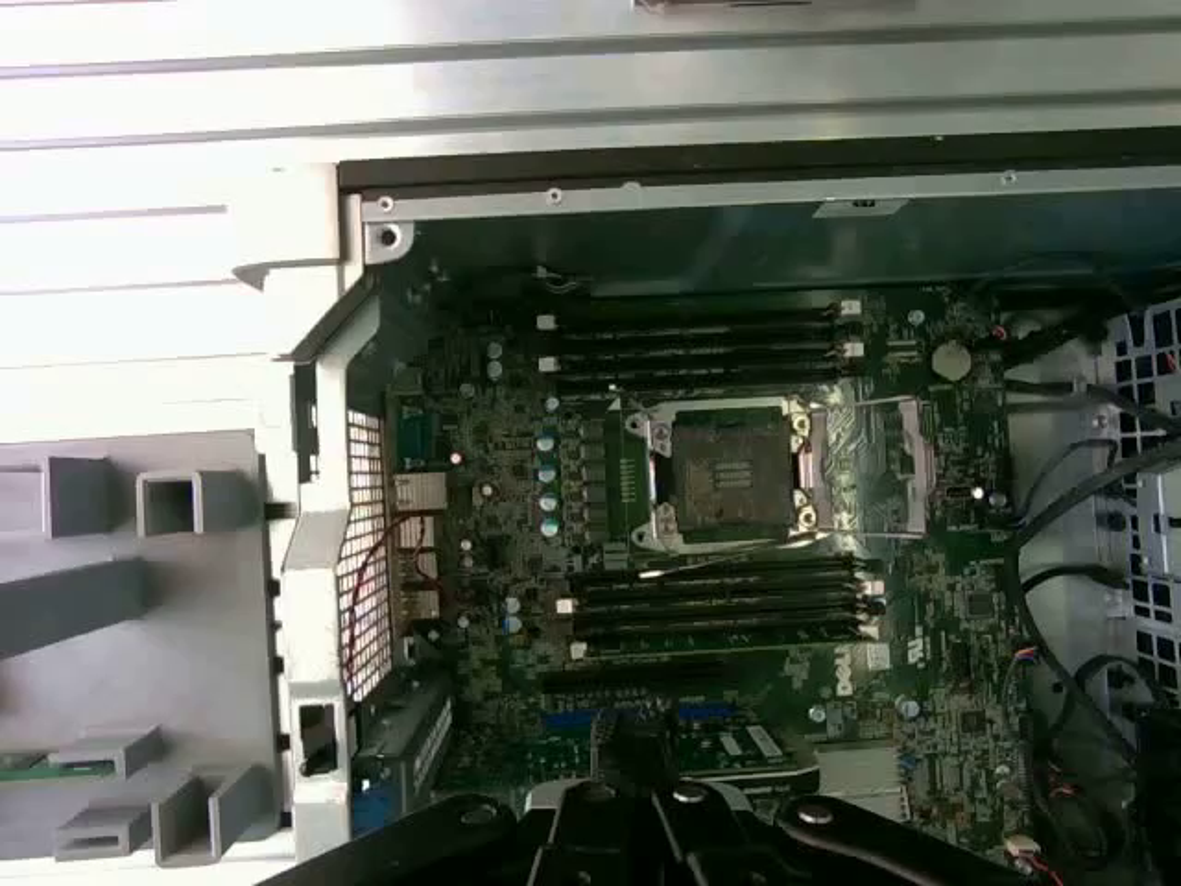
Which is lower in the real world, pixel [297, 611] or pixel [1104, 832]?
pixel [1104, 832]

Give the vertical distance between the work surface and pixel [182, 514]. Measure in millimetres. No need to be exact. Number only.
17

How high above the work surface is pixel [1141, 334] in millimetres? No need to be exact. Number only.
24

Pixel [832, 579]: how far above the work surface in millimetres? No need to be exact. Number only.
15

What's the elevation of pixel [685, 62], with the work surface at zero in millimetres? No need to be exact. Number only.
0

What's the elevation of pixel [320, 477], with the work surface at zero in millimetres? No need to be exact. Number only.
150

